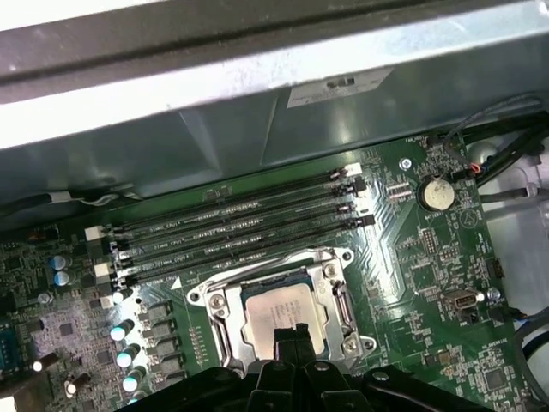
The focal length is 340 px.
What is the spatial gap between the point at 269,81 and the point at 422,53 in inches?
1.13

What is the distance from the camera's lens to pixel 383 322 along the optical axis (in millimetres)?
210

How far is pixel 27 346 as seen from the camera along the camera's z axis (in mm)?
191

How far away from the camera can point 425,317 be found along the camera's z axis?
21.2 cm

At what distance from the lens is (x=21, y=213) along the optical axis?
158mm

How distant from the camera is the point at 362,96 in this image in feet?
0.376

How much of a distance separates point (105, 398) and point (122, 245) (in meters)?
0.088

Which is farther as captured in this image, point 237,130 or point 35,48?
point 237,130

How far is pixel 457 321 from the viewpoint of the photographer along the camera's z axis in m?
0.214

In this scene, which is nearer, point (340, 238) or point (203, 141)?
point (203, 141)

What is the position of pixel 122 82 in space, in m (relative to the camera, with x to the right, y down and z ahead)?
(-0.025, -0.021, 0.056)

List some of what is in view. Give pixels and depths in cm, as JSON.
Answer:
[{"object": "coin battery", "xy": [437, 193], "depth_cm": 21.1}, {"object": "cpu cover", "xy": [340, 296], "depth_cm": 20.2}]

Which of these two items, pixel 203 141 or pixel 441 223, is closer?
pixel 203 141

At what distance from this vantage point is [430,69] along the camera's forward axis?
104mm

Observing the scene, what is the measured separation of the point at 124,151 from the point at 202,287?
0.107 meters

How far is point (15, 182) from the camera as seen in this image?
122 millimetres

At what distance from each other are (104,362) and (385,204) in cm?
19.2

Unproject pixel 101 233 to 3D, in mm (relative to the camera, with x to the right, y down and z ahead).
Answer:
(-92, 13, 182)
